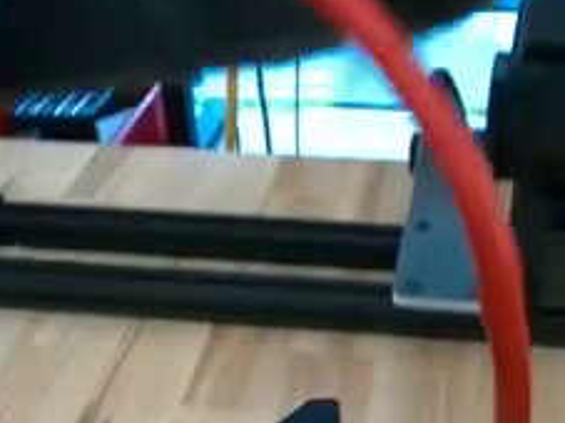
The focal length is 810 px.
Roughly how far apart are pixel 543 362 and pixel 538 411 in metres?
0.035

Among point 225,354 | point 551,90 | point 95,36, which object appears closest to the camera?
point 95,36

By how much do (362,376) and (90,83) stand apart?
29.1 centimetres

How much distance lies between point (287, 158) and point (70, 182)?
0.143 m

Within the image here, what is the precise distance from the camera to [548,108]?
0.325 meters

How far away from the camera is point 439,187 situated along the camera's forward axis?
18.68 inches

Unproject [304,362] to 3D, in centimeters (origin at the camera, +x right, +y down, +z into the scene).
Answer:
(1.2, 7.4, 39.2)

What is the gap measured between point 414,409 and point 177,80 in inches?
10.92

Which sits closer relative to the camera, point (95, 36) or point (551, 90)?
point (95, 36)

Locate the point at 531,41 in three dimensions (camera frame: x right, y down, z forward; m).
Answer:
(0.102, -0.070, 0.329)

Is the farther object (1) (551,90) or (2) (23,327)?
(2) (23,327)

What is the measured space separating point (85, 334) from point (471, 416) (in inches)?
7.89

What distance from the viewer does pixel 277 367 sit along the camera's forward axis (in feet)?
1.281

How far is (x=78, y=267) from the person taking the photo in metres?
0.444

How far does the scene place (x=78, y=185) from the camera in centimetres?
55.0

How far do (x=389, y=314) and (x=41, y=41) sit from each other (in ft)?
1.011

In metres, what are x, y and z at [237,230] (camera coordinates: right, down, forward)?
(-0.024, 0.011, 0.459)

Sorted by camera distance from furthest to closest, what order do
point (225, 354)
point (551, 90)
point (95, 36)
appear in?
point (225, 354), point (551, 90), point (95, 36)

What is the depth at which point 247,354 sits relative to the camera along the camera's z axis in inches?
15.73

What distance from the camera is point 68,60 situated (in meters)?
0.110

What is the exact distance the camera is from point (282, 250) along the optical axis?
17.59 inches

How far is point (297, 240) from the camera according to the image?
0.448 metres
